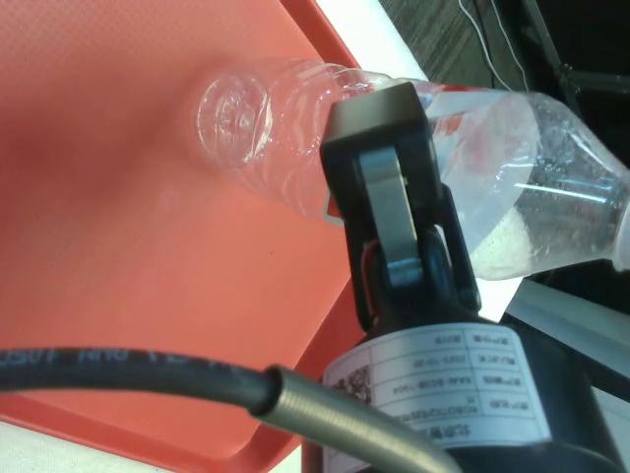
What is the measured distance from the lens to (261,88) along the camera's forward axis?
0.27 meters

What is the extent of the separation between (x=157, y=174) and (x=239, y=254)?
76 mm

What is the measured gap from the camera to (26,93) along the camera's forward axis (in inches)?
10.15

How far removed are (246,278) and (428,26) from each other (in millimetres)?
1375

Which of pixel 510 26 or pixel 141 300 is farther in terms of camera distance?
pixel 510 26

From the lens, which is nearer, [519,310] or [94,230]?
[94,230]

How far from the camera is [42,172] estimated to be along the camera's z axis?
0.894 ft

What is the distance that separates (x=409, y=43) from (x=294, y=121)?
1.39 m

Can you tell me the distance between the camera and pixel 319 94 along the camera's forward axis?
24.9 centimetres

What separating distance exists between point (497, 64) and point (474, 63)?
0.11 metres

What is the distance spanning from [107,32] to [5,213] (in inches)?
3.67

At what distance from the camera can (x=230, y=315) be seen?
374mm

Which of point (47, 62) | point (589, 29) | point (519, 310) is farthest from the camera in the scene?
point (589, 29)

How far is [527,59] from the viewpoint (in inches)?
73.21

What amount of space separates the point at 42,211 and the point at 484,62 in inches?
67.18

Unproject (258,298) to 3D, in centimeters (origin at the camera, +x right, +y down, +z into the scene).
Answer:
(-3.8, 3.3, 38.5)

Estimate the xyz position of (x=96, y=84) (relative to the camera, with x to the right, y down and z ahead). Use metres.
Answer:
(-0.101, -0.075, 0.277)

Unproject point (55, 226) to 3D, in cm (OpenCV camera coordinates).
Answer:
(-12.3, -1.0, 28.4)

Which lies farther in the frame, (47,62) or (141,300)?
(141,300)

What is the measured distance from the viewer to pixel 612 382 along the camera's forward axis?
1.15 metres

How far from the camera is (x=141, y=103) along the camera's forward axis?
0.29 meters

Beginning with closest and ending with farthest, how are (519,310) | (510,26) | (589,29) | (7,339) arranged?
(7,339), (519,310), (589,29), (510,26)

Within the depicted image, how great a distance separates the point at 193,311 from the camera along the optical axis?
13.91 inches
